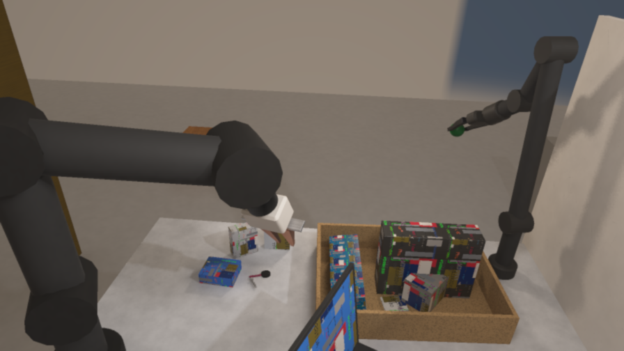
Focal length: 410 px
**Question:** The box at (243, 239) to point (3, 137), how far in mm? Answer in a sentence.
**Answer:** The direct distance between the box at (243, 239) and point (3, 137) works out to 611 millimeters.

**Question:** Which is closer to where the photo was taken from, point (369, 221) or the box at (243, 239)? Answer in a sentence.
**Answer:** Of point (369, 221) and the box at (243, 239), the one in front from the camera's view is the box at (243, 239).

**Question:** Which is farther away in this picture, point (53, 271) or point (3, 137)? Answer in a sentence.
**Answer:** Of point (53, 271) and point (3, 137), the one sitting further away is point (53, 271).

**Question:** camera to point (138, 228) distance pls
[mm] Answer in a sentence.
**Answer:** Point (138, 228) lies at roughly 2663 millimeters from the camera.

